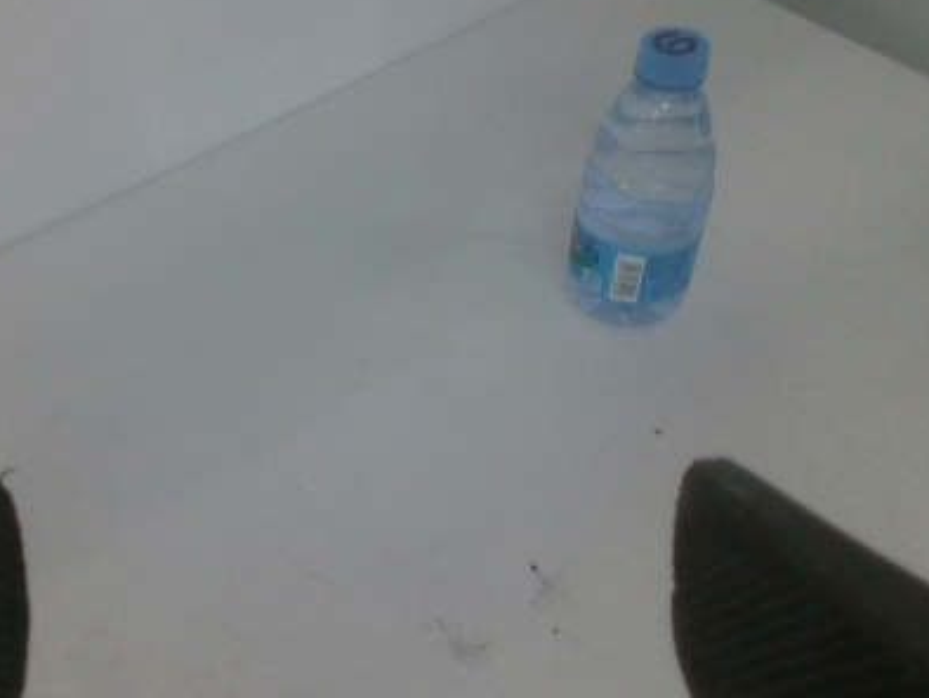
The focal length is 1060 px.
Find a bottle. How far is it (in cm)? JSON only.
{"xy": [649, 168], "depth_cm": 50.3}
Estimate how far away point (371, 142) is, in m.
0.71
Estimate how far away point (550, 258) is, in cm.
61.7
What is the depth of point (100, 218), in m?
0.67
